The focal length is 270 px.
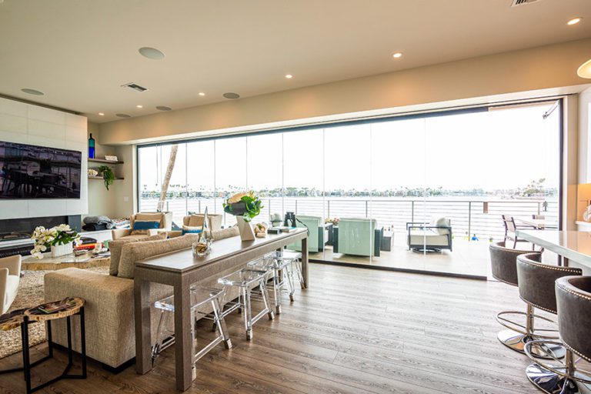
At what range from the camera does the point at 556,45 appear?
3.31 meters

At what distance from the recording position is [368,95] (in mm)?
4301

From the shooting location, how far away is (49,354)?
2.22 metres

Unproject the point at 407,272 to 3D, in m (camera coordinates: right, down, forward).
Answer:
(1.96, 1.31, 4.63)

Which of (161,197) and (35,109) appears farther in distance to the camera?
(161,197)

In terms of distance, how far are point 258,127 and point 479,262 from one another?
495 centimetres

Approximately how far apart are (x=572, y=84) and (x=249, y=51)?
408 centimetres

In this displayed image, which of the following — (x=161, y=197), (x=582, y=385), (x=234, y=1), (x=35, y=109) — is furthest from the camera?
(x=161, y=197)

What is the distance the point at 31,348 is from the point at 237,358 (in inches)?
73.0

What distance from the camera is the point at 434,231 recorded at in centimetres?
532

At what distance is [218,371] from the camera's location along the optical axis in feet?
6.84

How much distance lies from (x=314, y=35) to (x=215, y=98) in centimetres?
290

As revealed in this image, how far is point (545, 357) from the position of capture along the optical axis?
2197 mm

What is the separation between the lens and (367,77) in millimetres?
4309

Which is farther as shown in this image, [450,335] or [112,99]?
[112,99]

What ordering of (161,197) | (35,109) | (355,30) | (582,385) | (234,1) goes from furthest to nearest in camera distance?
(161,197) > (35,109) > (355,30) > (234,1) > (582,385)

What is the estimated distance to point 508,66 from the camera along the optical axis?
3.54m

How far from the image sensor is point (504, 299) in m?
3.43

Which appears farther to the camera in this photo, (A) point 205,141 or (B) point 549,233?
(A) point 205,141

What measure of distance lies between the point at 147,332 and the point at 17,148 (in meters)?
5.49

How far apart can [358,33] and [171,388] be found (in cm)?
385

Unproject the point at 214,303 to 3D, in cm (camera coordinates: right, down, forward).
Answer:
(-72, 94, 234)

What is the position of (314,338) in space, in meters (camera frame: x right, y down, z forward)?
(0.18, 1.35, 2.52)
